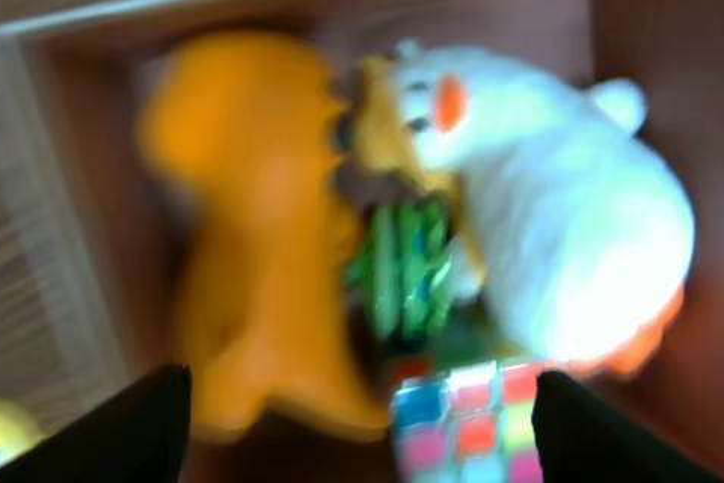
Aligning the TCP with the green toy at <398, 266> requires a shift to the right.
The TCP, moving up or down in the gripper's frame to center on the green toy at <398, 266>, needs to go 2.1 cm down.
